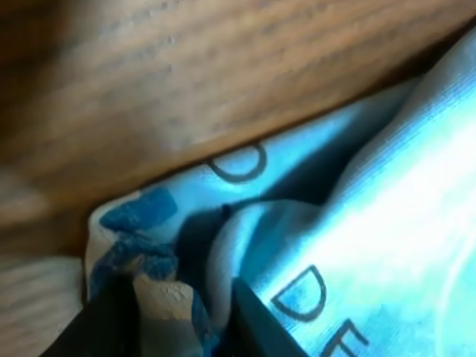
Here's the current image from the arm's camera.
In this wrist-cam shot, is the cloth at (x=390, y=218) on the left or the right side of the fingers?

right

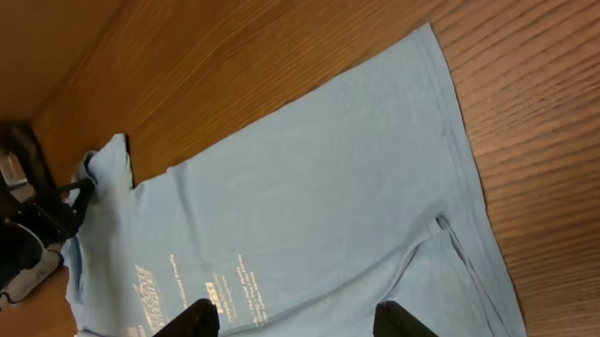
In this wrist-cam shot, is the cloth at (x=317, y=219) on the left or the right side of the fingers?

right

